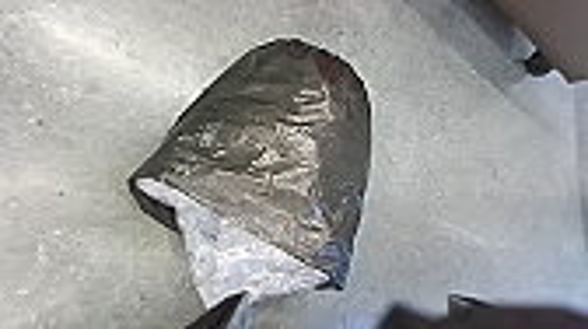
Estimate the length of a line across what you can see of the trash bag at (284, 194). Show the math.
Physical size ≈ 31.7 cm
Edges: (211, 87), (344, 280)
Apparent size = √((344 - 211)² + (280 - 87)²) = 234 px
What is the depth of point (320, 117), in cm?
41.2
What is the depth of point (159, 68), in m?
0.503
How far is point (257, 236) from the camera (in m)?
0.367
